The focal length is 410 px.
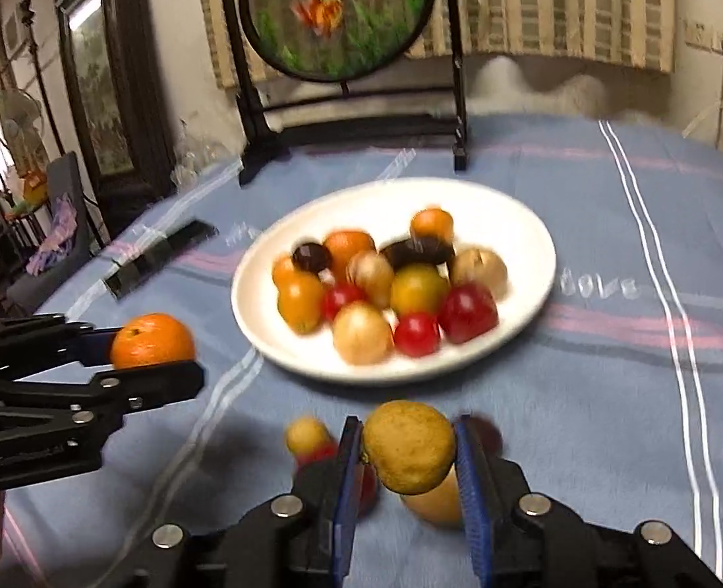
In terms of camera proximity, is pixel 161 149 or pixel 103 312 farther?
pixel 161 149

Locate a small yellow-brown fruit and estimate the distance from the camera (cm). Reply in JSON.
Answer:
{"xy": [409, 445], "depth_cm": 10.5}

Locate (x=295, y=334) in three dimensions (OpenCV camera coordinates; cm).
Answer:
(-5.0, 3.0, 30.0)

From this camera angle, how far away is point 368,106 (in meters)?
1.215

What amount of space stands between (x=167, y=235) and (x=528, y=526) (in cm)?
54.8

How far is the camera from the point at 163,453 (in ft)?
0.791

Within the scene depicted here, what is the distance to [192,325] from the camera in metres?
0.347

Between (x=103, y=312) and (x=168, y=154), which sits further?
(x=168, y=154)

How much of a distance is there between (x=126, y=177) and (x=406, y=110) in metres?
1.256

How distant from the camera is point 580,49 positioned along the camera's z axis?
82.3 centimetres

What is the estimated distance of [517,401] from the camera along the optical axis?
0.718ft

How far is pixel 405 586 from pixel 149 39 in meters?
1.882

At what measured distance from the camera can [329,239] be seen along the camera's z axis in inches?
12.76

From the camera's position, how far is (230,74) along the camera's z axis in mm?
1257

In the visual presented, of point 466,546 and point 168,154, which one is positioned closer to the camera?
point 466,546

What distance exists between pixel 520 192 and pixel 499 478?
400mm

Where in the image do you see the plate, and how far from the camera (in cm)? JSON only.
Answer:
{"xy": [523, 239], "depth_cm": 31.2}

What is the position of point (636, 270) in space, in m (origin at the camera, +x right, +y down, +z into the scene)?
(0.224, -0.024, 0.278)

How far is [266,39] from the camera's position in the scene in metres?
0.535
